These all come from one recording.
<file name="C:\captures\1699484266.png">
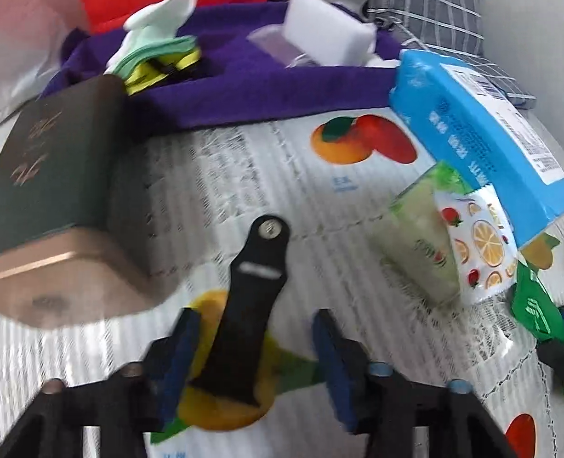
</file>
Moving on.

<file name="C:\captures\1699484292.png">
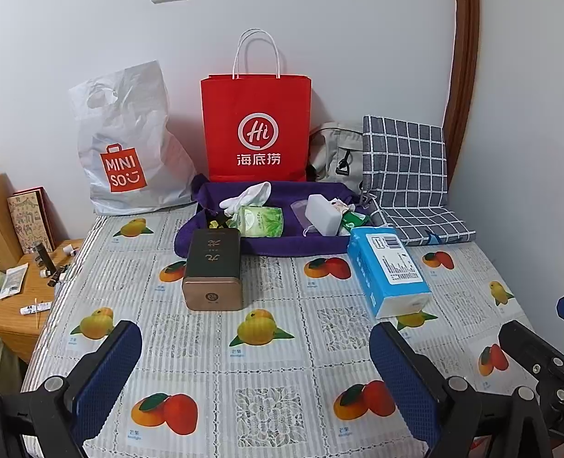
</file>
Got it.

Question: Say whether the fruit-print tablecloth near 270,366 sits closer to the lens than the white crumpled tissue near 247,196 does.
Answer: Yes.

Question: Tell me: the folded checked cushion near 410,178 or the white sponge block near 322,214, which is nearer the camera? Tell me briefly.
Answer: the white sponge block

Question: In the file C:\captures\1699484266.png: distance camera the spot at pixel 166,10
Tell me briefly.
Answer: Roughly 16.8 centimeters from the viewpoint.

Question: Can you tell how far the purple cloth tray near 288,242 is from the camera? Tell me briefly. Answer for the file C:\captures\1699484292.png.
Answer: Roughly 48.5 centimeters from the viewpoint.

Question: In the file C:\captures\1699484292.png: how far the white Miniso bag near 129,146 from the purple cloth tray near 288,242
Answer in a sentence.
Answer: I'd say 34.3 centimeters.

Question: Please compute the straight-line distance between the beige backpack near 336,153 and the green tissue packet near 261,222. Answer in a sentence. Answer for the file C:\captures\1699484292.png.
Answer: It comes to 29.2 centimeters.

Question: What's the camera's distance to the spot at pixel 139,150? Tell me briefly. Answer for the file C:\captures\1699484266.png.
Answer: Approximately 15.2 centimeters.

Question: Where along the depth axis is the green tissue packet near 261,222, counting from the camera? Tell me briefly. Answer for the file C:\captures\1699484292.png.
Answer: Approximately 48.3 centimeters.

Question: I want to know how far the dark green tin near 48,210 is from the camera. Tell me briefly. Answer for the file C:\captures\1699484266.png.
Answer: Close to 7.2 centimeters.

